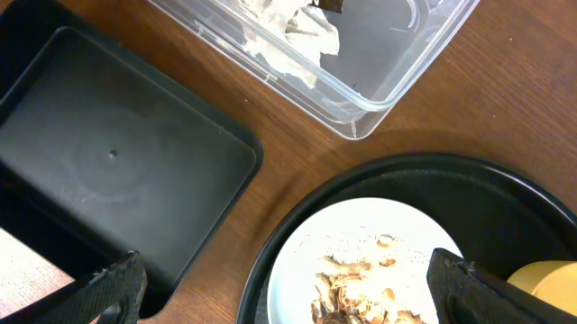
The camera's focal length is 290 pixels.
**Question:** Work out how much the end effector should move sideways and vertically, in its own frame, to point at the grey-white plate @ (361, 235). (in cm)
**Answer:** Move 7.0 cm right and 11.3 cm down.

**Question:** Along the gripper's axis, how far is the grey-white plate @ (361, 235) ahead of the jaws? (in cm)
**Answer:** 15.1 cm from the fingertips.

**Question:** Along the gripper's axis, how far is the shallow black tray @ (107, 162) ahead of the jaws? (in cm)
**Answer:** 18.8 cm from the fingertips.

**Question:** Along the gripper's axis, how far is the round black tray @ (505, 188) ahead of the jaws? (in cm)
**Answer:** 17.5 cm from the fingertips.

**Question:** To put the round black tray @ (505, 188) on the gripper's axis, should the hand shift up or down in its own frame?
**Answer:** It's down in the gripper's frame.

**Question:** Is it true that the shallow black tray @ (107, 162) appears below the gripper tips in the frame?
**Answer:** No.

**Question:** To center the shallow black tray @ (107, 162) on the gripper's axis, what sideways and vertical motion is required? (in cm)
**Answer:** Shift 18.0 cm left and 5.4 cm down.

